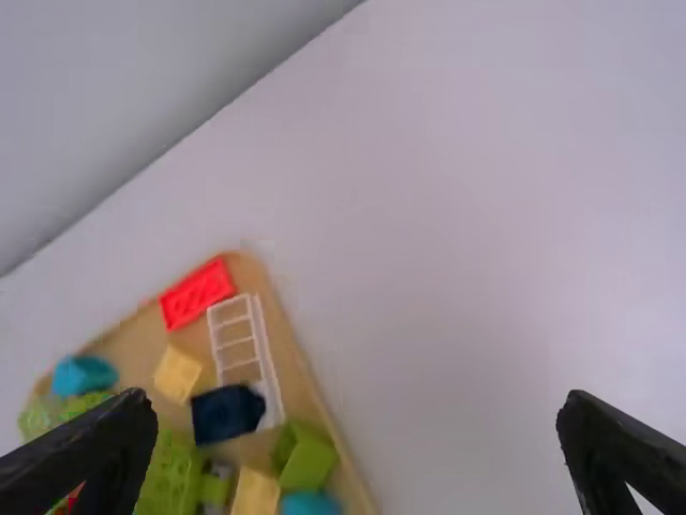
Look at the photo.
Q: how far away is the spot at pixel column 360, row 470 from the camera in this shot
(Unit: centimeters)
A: About 27.5 centimeters.
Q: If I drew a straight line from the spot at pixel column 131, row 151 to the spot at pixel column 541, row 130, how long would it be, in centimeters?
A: About 36.4 centimeters.
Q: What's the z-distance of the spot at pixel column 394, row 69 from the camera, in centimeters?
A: About 32.4 centimeters.
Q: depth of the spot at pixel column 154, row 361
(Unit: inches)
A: About 13.7 inches.
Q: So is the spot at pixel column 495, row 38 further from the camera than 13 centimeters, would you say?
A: Yep.
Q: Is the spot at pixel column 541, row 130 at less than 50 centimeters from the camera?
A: Yep.
